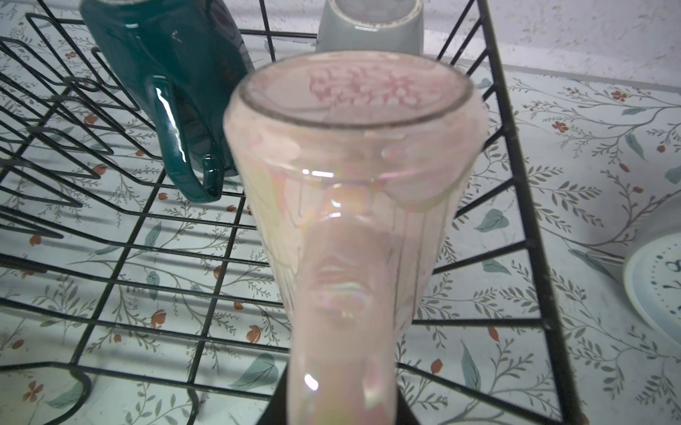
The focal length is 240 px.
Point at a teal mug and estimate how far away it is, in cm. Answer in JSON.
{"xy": [171, 45], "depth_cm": 12.9}
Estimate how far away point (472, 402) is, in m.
0.16
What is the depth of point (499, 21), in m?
0.29
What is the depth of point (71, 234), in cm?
21.6
